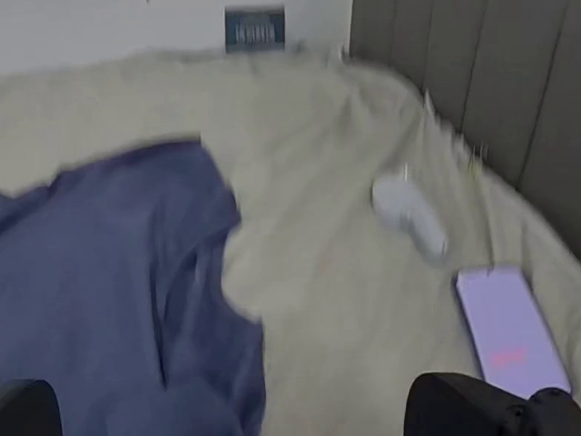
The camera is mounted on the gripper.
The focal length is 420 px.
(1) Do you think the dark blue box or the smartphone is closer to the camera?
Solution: the smartphone
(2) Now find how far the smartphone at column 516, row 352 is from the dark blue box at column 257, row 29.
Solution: 109.3cm
